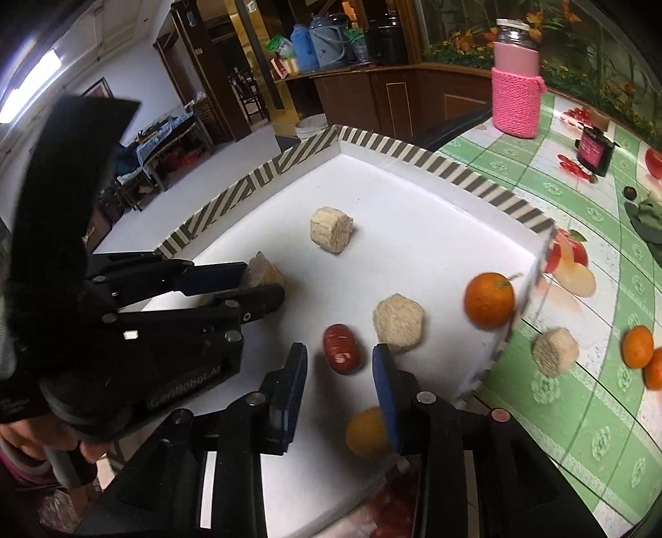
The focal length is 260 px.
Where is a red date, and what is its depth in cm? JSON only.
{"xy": [341, 350], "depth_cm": 12.7}
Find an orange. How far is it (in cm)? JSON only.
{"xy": [489, 300], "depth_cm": 11.4}
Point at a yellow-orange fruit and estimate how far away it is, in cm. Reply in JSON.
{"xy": [366, 433], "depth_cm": 9.6}
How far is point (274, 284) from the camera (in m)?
0.155
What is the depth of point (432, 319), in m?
0.139
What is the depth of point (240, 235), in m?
0.208
